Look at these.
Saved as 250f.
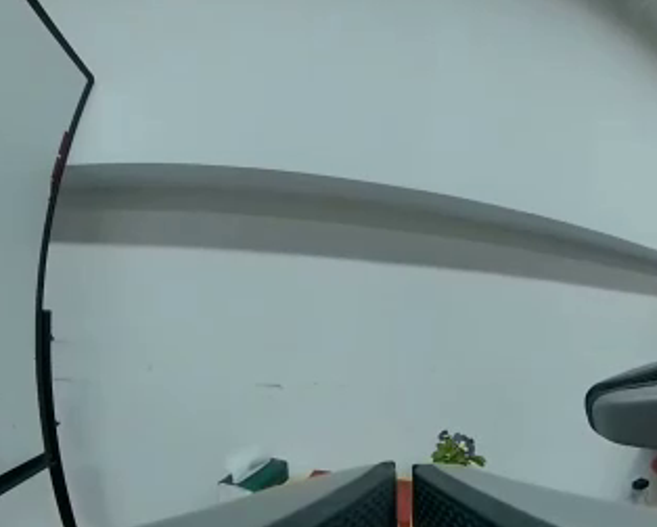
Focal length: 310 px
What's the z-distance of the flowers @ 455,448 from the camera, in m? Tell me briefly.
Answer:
The depth of the flowers @ 455,448 is 0.597 m.
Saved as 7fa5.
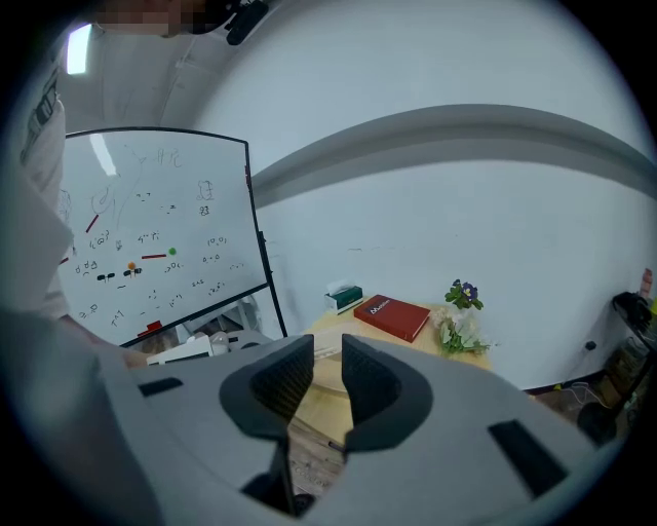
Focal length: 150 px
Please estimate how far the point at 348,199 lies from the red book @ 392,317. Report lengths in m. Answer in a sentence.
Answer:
A straight line from the point at 348,199 to the red book @ 392,317 would be 0.531 m long.
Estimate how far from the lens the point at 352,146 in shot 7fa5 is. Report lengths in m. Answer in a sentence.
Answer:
The estimated depth of the point at 352,146 in shot 7fa5 from the camera is 0.595 m.
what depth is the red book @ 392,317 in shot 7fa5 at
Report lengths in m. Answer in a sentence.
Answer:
The red book @ 392,317 in shot 7fa5 appears at a camera distance of 0.495 m.
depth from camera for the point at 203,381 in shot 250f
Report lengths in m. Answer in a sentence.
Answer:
Seen from the camera, the point at 203,381 in shot 250f lies at a depth of 0.728 m.
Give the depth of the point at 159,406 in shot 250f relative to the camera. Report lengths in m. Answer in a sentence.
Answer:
The distance between the lens and the point at 159,406 in shot 250f is 0.706 m.
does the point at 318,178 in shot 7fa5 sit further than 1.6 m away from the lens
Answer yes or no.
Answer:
no
